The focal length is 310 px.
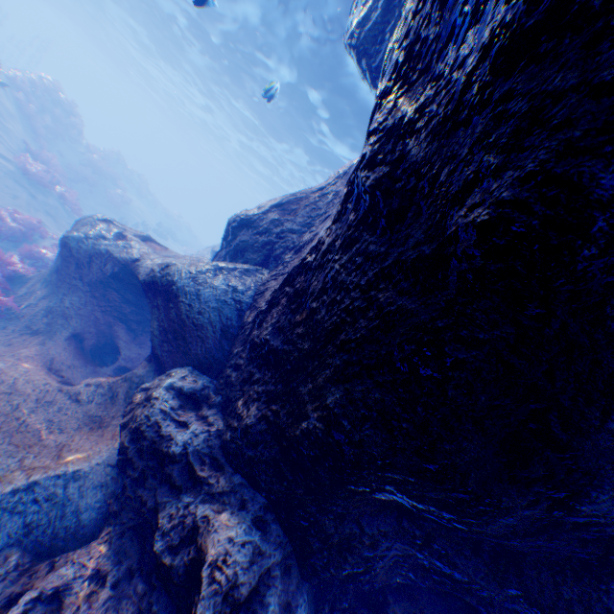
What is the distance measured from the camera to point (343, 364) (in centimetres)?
210

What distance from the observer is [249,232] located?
5.89m

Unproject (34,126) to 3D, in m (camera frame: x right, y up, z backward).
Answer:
(-15.60, 10.34, -17.55)

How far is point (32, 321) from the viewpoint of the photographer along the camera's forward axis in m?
6.62

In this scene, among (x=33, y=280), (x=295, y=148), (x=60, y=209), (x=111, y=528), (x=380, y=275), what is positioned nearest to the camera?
(x=380, y=275)

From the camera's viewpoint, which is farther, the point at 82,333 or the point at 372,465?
the point at 82,333

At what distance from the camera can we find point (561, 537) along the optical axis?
1.88m

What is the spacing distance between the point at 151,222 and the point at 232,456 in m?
29.2

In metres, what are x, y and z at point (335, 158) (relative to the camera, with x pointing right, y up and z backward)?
(1.95, 10.21, -21.14)

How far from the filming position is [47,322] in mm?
6648

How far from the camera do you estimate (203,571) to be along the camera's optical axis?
2.35m

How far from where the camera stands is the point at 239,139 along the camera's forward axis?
3453 cm

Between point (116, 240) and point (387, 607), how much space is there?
797cm

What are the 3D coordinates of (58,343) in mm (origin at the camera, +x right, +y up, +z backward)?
(-4989, -740, -6152)

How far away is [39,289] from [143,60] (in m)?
40.3

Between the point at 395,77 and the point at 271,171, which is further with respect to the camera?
the point at 271,171

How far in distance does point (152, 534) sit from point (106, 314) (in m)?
5.53

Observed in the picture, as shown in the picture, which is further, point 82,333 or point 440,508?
point 82,333

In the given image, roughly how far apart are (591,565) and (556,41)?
2.84 meters

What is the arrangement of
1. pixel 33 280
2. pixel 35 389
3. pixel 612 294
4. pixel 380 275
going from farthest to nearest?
pixel 33 280 → pixel 35 389 → pixel 380 275 → pixel 612 294

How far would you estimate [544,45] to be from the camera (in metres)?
1.07

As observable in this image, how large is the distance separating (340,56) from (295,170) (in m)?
17.5

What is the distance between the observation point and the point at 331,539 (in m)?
2.68
